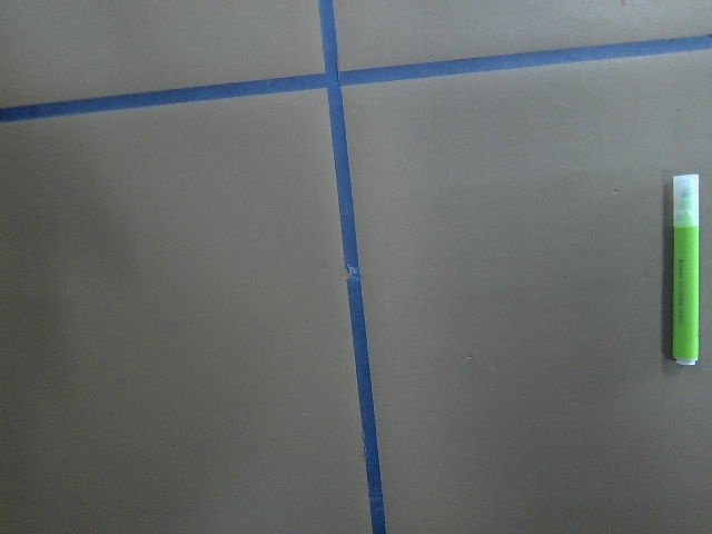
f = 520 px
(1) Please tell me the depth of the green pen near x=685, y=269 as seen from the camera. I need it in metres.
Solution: About 0.366m from the camera.
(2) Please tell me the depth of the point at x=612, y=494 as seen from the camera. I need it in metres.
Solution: About 0.379m from the camera.
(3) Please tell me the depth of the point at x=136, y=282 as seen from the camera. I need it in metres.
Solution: About 0.368m from the camera.
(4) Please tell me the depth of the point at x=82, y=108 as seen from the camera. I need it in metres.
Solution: About 0.361m from the camera.
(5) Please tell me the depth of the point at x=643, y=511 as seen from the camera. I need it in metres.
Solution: About 0.380m from the camera.
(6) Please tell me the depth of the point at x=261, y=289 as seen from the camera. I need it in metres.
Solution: About 0.369m from the camera.
